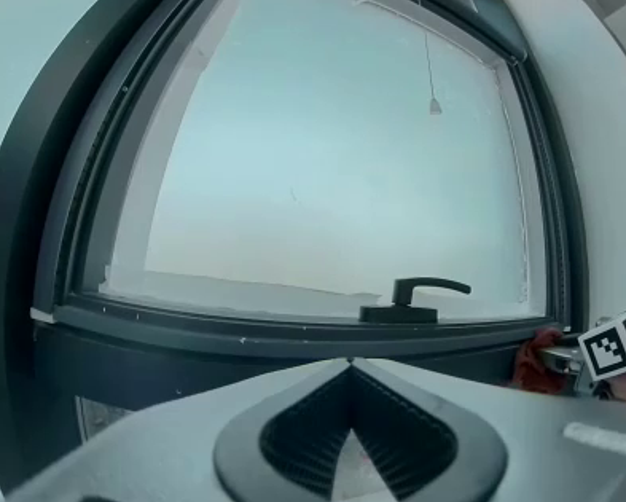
**The spot at x=305, y=72 closer than the spot at x=191, y=321?**
no

**The spot at x=319, y=80 closer than the spot at x=203, y=316?**
no

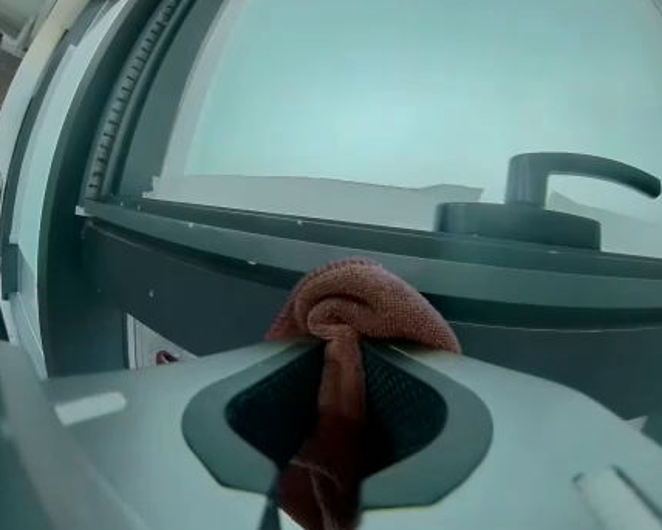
**The spot at x=231, y=285 closer than the spot at x=235, y=95?**
yes

**The spot at x=156, y=292 closer than the spot at x=180, y=133?**
yes

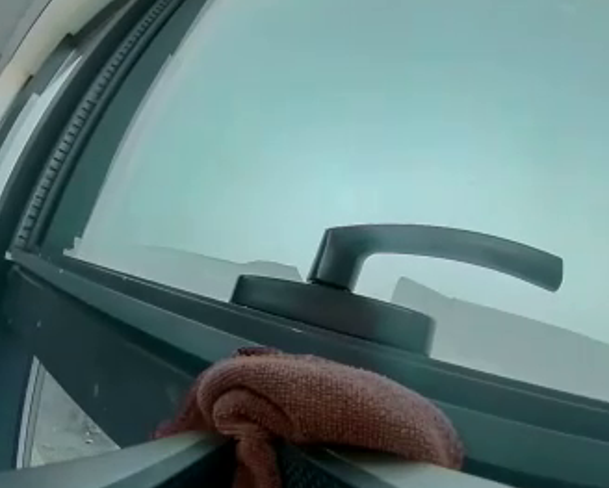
**The spot at x=117, y=299 closer than the spot at x=468, y=136?**
yes

**The spot at x=457, y=65 closer than the spot at x=387, y=366?**
no

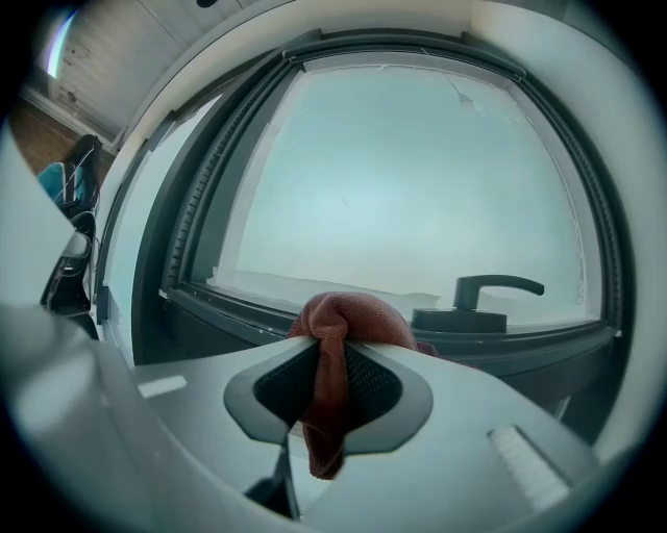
**The spot at x=320, y=318 closer than the spot at x=350, y=238?**
yes

